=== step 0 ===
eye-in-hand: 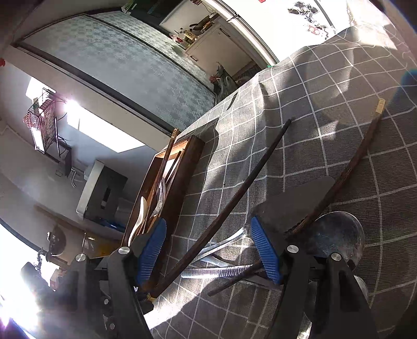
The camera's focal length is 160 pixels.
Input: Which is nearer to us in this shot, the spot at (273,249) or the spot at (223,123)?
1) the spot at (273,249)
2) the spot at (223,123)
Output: 1
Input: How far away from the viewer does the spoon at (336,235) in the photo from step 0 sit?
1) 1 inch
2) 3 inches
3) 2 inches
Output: 2
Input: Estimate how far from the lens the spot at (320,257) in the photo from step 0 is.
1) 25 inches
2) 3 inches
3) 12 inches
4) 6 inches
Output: 2
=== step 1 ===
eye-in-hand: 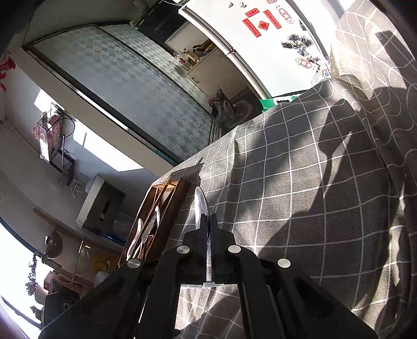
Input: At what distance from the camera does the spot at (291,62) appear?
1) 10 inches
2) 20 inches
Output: 2
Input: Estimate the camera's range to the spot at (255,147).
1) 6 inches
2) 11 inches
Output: 2
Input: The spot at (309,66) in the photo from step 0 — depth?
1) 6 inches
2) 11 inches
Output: 1
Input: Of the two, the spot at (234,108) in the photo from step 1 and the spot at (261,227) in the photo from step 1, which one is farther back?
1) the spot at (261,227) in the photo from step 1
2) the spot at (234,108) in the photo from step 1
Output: 2
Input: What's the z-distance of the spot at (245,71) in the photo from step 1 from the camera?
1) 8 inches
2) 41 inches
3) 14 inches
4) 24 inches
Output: 4
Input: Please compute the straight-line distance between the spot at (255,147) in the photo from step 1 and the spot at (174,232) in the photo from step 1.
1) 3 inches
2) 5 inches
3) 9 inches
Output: 3
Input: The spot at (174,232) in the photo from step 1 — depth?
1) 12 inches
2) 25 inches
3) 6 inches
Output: 1
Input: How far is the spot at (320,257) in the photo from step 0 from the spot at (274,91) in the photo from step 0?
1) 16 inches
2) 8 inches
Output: 2
